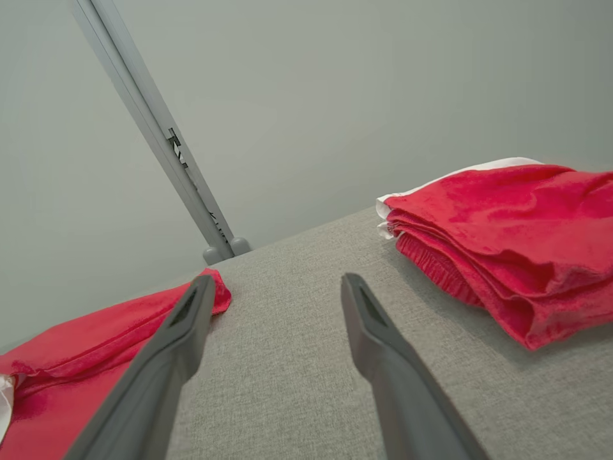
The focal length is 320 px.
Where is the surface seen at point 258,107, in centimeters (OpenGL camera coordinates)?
(-8.9, 22.4, -56.7)

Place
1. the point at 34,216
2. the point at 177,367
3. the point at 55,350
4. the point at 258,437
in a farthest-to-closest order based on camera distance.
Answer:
the point at 34,216 > the point at 55,350 > the point at 258,437 > the point at 177,367

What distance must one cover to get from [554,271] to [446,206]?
95 mm

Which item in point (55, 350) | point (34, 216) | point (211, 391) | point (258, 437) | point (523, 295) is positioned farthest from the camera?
point (34, 216)

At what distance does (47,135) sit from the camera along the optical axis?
52.5cm

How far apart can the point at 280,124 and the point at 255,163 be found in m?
0.09

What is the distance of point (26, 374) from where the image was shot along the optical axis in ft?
0.78

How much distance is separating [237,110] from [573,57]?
2.051 feet

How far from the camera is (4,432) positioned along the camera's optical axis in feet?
0.66

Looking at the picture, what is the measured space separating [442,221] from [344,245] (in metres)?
0.12

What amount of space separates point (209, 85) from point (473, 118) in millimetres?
502

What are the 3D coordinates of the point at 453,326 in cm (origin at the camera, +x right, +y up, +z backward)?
(8.6, -5.7, -19.5)

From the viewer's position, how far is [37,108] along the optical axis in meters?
0.50

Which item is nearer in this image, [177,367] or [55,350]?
[177,367]

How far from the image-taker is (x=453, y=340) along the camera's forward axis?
18.8 cm

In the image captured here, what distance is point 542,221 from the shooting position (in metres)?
0.22

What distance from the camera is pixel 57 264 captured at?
651mm

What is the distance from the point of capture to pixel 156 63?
0.51m

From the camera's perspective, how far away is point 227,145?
59.3 centimetres

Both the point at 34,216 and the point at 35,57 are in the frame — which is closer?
the point at 35,57

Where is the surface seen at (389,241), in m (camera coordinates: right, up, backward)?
(0.073, -0.011, -0.293)

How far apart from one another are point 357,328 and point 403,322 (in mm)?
132
